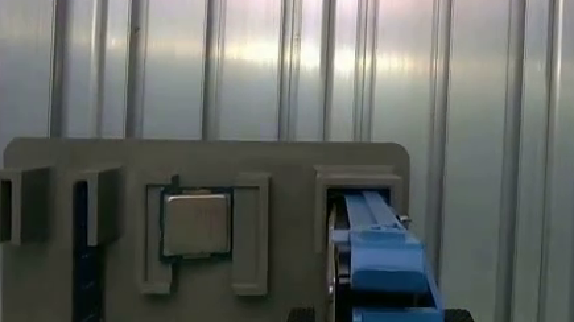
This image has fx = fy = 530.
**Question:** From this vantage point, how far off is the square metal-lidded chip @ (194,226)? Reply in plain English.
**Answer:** Estimated at 25.6 centimetres.

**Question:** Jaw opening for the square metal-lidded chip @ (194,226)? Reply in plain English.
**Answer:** That'd be about 3.2 centimetres.

